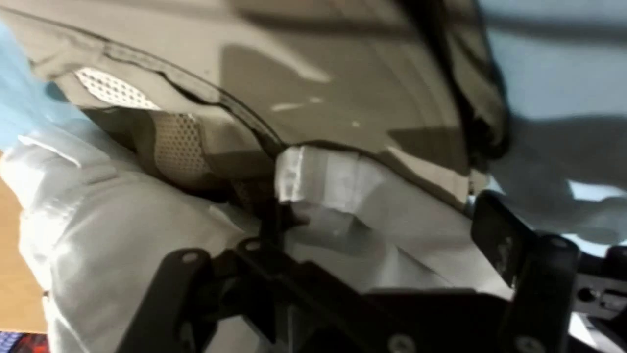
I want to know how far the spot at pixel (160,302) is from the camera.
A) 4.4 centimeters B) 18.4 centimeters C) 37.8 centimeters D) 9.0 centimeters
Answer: D
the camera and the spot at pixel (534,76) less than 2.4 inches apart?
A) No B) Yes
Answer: A
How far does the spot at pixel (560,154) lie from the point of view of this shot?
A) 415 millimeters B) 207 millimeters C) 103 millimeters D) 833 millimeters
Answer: C
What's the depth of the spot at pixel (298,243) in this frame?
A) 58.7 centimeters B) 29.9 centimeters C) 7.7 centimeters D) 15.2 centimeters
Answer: D
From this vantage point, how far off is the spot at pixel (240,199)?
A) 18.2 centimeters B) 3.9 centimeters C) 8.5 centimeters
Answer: A
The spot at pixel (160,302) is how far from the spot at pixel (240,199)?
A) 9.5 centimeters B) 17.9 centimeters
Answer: A
